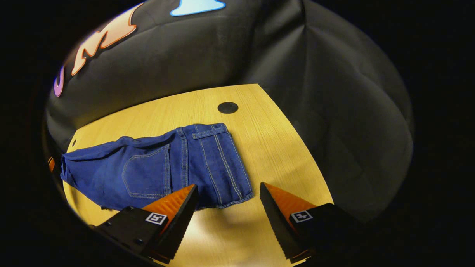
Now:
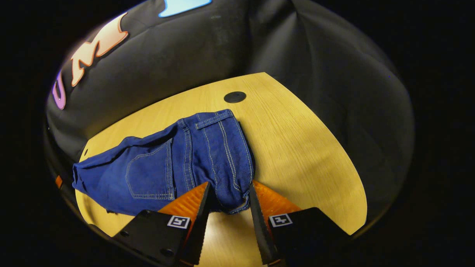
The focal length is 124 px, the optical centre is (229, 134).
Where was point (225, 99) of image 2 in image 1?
[218, 108]
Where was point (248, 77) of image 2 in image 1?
[242, 88]
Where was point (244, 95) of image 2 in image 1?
[236, 106]
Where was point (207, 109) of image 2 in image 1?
[201, 117]
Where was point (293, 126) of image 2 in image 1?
[275, 141]
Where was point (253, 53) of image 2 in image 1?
[251, 64]
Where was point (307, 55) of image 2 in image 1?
[302, 71]
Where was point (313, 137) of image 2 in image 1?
[292, 153]
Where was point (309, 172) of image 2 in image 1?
[285, 181]
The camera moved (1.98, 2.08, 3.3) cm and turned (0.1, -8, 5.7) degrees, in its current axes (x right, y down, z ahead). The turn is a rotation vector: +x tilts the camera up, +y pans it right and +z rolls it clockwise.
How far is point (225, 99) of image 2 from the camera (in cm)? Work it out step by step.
In image 1: (218, 108)
Lens distortion: too large to triangulate
Depth by eye ~ 29.0 cm
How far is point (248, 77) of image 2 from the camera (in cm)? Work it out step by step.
In image 1: (242, 88)
Lens distortion: too large to triangulate
Depth by eye ~ 36.1 cm
